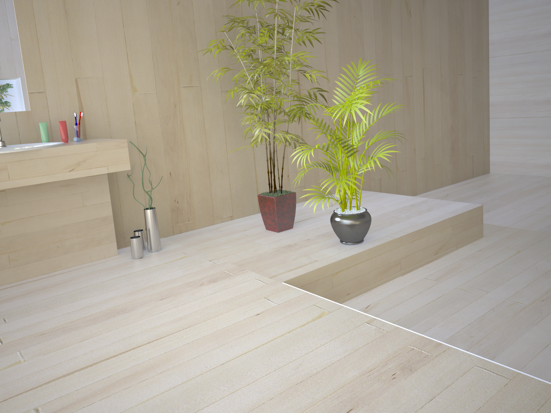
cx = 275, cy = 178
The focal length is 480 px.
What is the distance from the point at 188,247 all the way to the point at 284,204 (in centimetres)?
73

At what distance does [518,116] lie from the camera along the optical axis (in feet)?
20.1

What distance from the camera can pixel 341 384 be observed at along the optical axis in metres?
1.54

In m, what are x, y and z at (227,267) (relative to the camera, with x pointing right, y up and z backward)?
(-0.27, -0.52, -2.75)

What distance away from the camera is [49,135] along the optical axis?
2.96 meters

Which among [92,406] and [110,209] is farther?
[110,209]

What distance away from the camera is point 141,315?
2.18 meters

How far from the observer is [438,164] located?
18.8 feet

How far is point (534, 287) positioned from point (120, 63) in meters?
2.95

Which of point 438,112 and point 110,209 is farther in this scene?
point 438,112

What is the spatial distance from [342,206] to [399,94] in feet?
8.50

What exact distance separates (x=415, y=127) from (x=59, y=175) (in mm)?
3994

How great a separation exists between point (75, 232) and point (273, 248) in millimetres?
1241

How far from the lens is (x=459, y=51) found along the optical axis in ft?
19.2

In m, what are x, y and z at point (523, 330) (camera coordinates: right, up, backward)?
(1.20, -0.74, -2.31)

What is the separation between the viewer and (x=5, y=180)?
7.72ft

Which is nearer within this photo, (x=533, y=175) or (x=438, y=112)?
(x=438, y=112)

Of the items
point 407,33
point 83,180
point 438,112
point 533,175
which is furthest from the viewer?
point 533,175

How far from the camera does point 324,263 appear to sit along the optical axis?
8.79ft

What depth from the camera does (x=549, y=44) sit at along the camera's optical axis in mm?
5725

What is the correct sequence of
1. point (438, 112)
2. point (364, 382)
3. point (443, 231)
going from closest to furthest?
point (364, 382) < point (443, 231) < point (438, 112)

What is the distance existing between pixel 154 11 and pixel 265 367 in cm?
260

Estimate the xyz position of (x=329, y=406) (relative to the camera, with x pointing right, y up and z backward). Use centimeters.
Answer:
(16, -69, -144)
